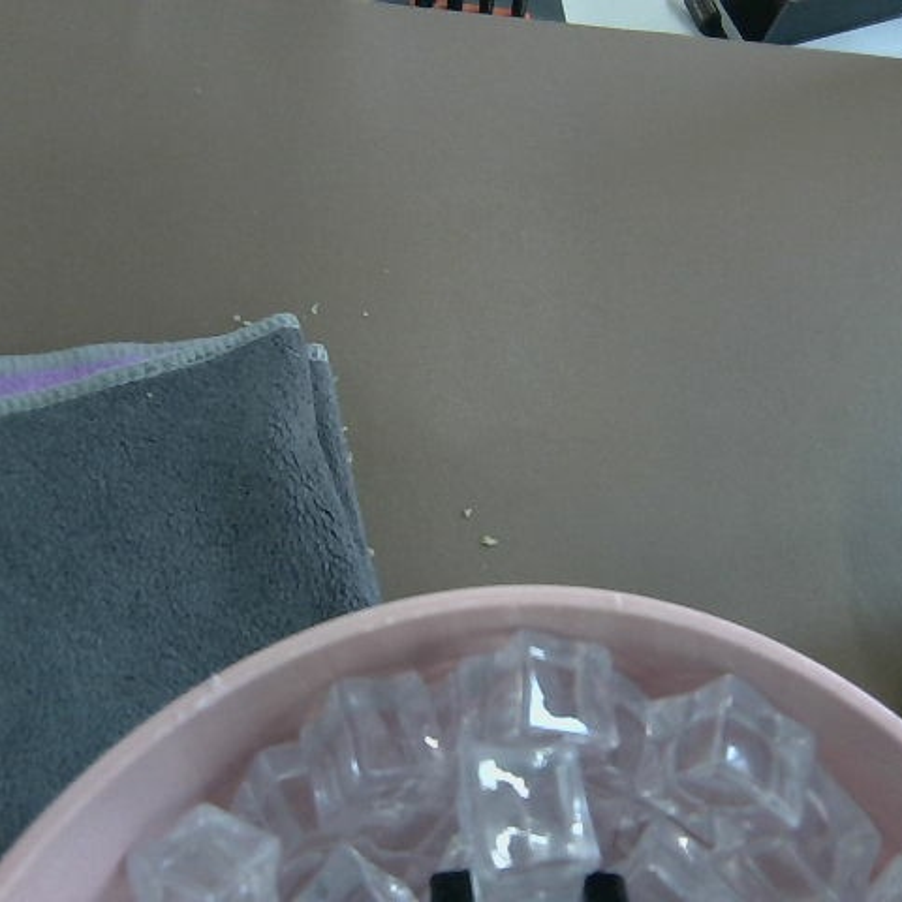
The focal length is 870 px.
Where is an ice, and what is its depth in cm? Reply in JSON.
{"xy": [213, 859], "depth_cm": 16.2}
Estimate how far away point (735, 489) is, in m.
0.267
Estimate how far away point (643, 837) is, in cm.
16.0
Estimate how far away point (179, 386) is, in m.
0.244
